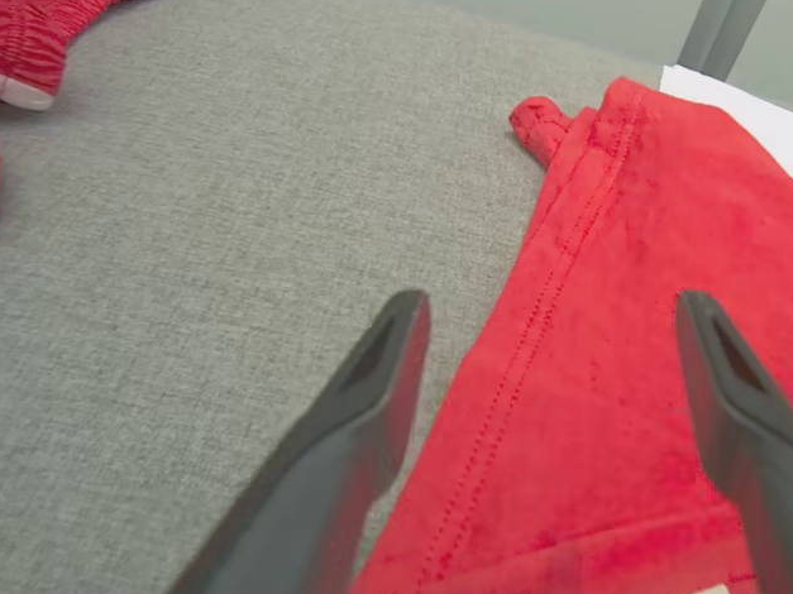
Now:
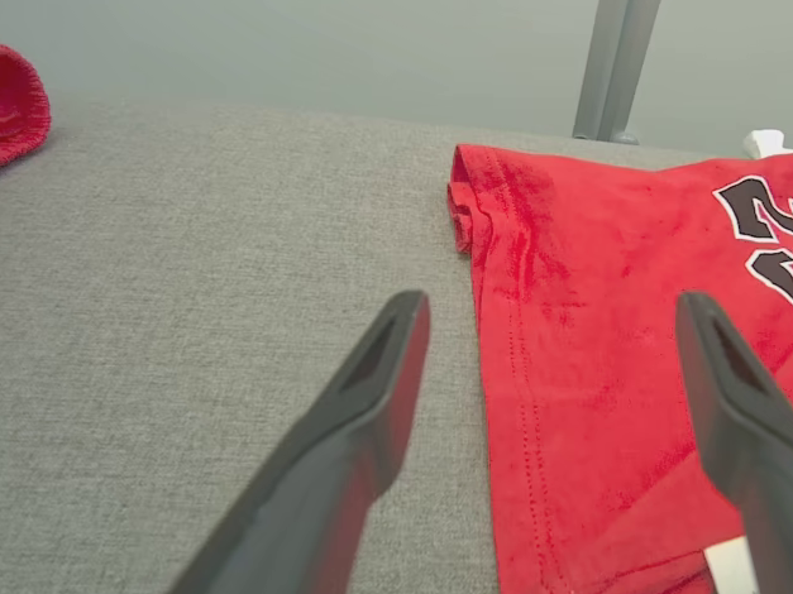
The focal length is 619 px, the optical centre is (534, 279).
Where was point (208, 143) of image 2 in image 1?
[338, 13]
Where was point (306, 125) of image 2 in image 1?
[437, 13]
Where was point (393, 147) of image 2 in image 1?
[526, 49]
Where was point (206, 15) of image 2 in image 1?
out of view
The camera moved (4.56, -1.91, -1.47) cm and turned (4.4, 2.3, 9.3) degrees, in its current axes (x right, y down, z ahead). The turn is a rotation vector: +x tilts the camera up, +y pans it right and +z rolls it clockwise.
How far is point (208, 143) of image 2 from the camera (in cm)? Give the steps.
Match in image 1: (338, 13)
Lens distortion: small
Without the rotation = (338, 13) rotated by (-4.4, -2.3, -9.3) degrees = (280, 100)
Disparity in x = 280 − 208 = 72 px
Pixels from centre = 280 − 534 = -254 px
Depth = (focal length × move right − pixels from centre × move ahead) / disparity = (619 × 4.56 − (-254) × (-1.47)) / 72 = (2822.64 − 373.38) / 72 = 2449.26 / 72 = 34.0 cm
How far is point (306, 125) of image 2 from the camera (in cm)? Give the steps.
Match in image 1: (437, 13)
Lens distortion: small
Without the rotation = (437, 13) rotated by (-4.4, -2.3, -9.3) degrees = (377, 86)
Disparity in x = 377 − 306 = 71 px
Pixels from centre = 377 − 534 = -157 px
Depth = (focal length × move right − pixels from centre × move ahead) / disparity = (619 × 4.56 − (-157) × (-1.47)) / 71 = (2822.64 − 230.79) / 71 = 2591.85 / 71 = 36.5 cm
